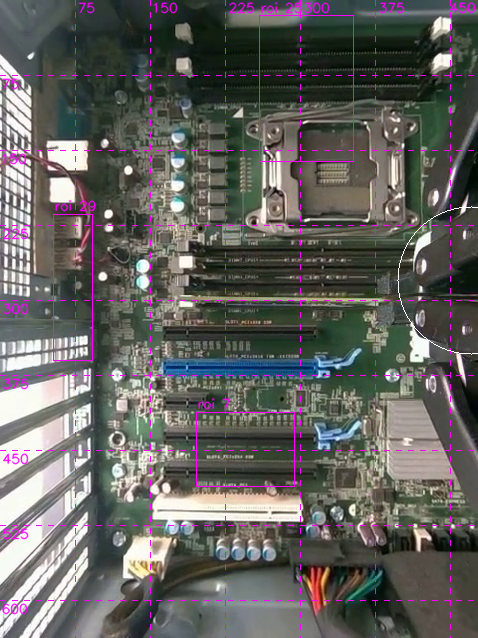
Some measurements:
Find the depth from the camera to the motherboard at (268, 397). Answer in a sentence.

Seen from the camera, the motherboard at (268, 397) lies at a depth of 23.6 cm.

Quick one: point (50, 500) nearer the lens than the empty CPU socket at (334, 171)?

yes

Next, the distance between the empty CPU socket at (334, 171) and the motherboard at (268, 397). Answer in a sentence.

The direct distance between the empty CPU socket at (334, 171) and the motherboard at (268, 397) works out to 14.1 cm.

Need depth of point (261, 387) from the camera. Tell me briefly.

In camera coordinates, point (261, 387) has a depth of 23.6 cm.

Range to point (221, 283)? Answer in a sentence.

By my estimate, point (221, 283) is 23.5 cm from the camera.

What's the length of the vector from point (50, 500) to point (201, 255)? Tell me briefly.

From point (50, 500) to point (201, 255) it is 15.0 cm.

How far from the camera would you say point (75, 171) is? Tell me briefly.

From the lens, point (75, 171) is about 21.3 cm away.

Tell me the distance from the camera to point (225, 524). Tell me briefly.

Measured from the camera, point (225, 524) is 23.5 cm away.

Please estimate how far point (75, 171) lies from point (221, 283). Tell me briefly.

The straight-line distance between point (75, 171) and point (221, 283) is 10.1 cm.

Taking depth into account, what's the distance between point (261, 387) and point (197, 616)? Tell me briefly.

Point (261, 387) and point (197, 616) are 12.2 cm apart.

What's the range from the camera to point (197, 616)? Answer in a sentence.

By my estimate, point (197, 616) is 19.8 cm from the camera.

